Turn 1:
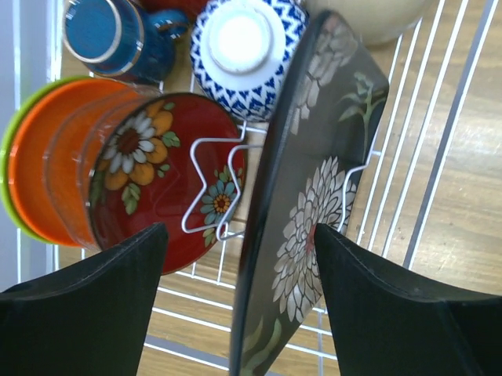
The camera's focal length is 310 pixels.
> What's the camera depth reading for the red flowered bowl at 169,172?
~0.259 meters
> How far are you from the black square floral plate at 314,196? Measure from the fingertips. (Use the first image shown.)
~0.052 meters
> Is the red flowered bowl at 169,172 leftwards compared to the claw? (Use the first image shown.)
Yes
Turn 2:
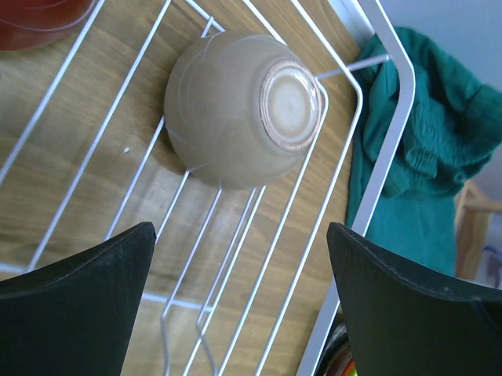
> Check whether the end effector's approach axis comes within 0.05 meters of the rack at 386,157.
No
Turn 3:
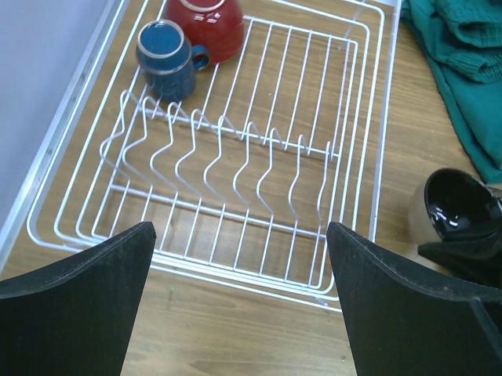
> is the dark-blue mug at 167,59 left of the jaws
Yes
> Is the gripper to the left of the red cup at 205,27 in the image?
No
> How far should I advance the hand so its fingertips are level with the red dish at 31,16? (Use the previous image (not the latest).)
~0.065 meters
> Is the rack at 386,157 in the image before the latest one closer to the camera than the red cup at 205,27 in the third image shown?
Yes
